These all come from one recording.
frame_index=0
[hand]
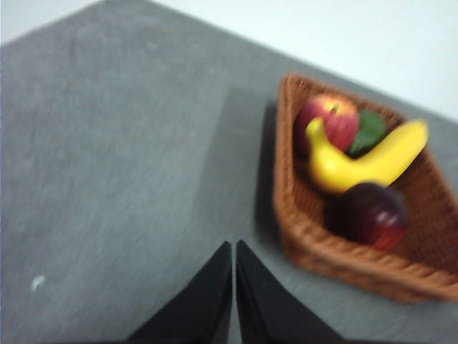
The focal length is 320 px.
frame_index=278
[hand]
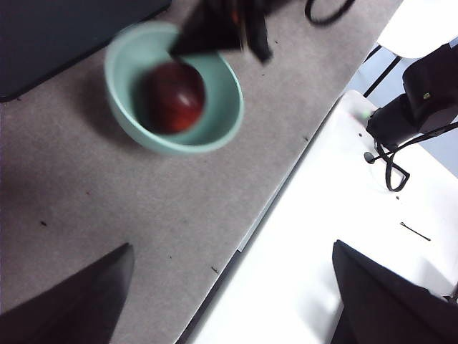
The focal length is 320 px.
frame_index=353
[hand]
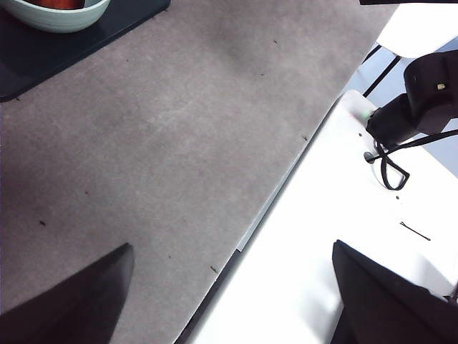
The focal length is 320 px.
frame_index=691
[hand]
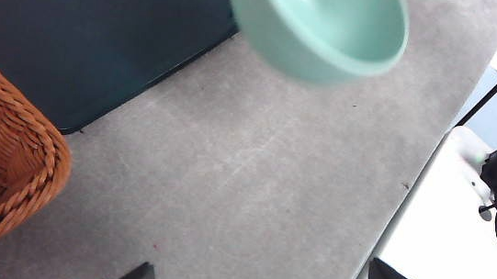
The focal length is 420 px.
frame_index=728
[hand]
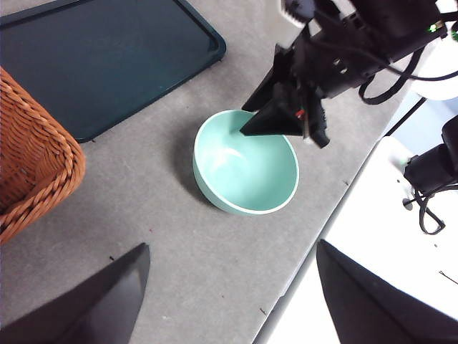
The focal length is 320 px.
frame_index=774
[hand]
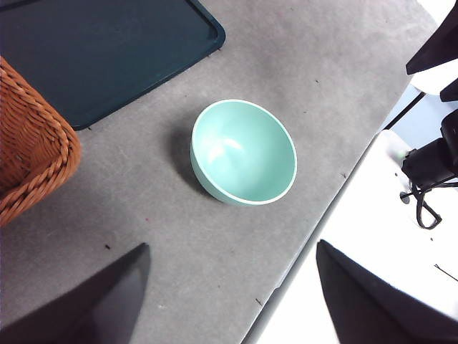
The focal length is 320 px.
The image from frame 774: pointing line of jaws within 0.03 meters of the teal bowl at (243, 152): no
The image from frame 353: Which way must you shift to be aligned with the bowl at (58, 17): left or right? left
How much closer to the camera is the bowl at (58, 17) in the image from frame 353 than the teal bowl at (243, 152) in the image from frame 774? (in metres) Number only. 0.098
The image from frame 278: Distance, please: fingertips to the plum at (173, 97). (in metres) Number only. 0.211
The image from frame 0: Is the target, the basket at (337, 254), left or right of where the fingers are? right
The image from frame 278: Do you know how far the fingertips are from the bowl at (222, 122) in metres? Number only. 0.235
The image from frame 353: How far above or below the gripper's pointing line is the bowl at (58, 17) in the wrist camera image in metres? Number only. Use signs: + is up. +0.099
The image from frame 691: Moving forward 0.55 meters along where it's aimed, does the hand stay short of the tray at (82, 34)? no
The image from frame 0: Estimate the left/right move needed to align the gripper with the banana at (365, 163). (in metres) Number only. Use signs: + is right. +0.134
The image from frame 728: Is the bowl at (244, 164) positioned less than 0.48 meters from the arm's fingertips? yes
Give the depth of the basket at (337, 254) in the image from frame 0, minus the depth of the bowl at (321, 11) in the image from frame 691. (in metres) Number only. -0.145
